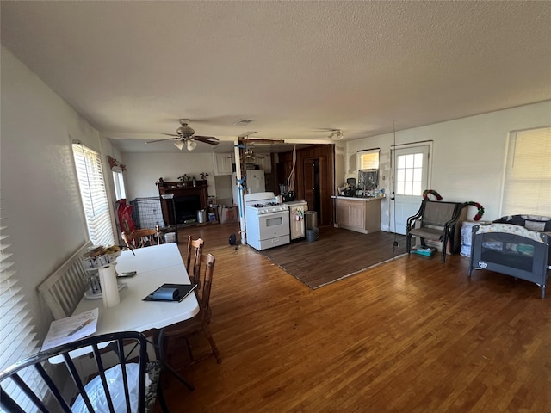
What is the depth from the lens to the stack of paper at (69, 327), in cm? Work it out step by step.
Edges: (40, 350), (98, 308)
Physical size across the line of sight ~ 38.2 cm
Size in the image = sqrt((98 - 40)**2 + (350 - 308)**2) = 72 px
Focal length ~ 220 px
Distance from the camera = focal length * physical size / size in the image = 220 * 38.2 / 72 = 116.7 cm
